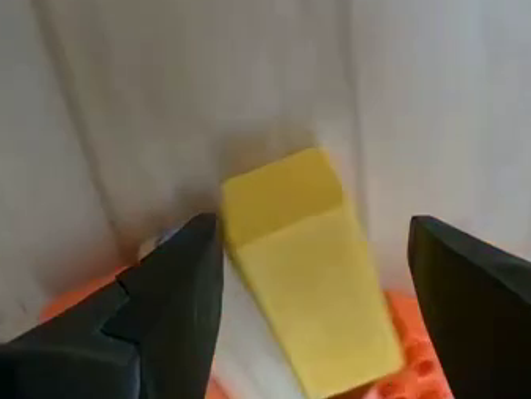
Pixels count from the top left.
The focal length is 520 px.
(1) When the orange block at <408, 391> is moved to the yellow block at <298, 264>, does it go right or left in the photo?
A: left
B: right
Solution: A
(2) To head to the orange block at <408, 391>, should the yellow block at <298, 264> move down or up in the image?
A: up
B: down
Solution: B
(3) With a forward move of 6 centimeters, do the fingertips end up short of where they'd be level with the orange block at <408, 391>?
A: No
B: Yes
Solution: A
